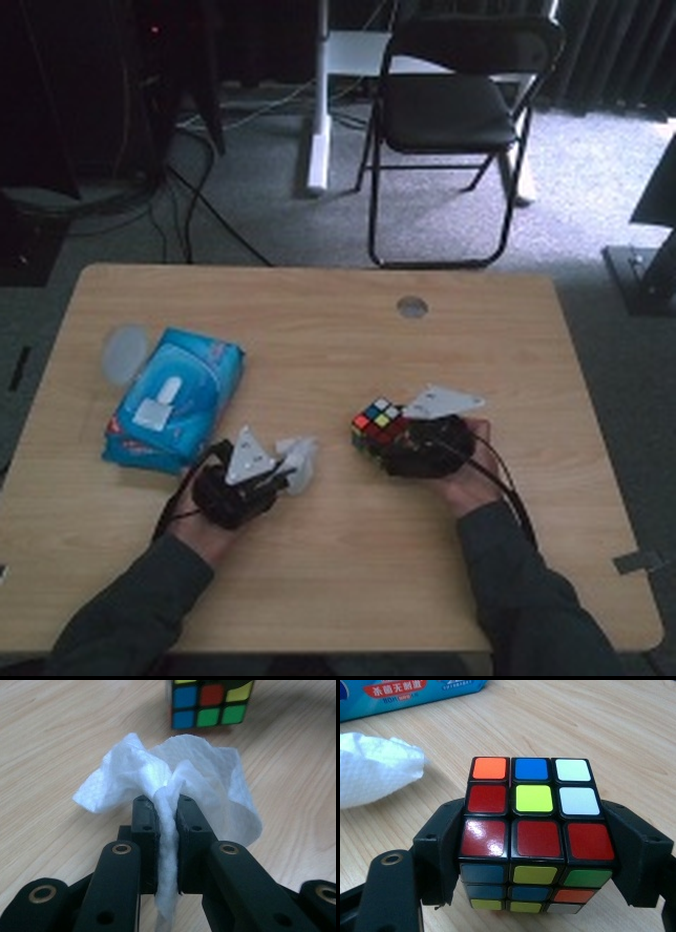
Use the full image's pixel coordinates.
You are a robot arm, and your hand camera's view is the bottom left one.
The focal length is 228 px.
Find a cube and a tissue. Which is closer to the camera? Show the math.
Cube: pixel (210, 701), depth ≈ 15.8 cm
Tissue: pixel (170, 785), depth ≈ 9.1 cm
Compare the depths: 9.1 < 15.8
Answer: tissue
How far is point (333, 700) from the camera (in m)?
0.22
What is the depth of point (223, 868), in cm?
6.1
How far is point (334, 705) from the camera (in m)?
0.21
